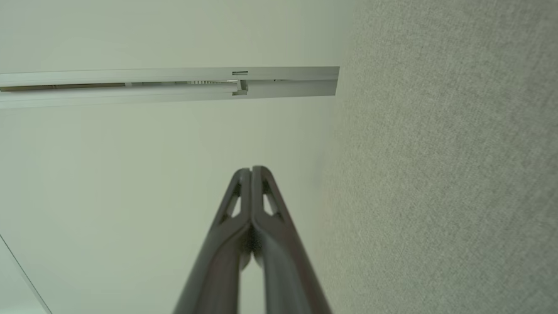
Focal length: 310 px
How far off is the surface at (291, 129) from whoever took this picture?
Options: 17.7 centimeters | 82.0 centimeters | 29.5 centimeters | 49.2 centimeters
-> 82.0 centimeters
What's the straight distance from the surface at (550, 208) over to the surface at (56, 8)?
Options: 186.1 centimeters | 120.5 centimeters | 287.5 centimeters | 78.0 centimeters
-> 78.0 centimeters
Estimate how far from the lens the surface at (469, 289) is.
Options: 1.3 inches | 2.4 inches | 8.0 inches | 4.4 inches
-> 8.0 inches
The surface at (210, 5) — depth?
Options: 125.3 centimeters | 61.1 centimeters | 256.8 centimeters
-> 61.1 centimeters
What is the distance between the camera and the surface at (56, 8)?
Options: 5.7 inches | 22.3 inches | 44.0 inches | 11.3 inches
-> 22.3 inches
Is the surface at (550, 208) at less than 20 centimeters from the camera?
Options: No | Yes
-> Yes
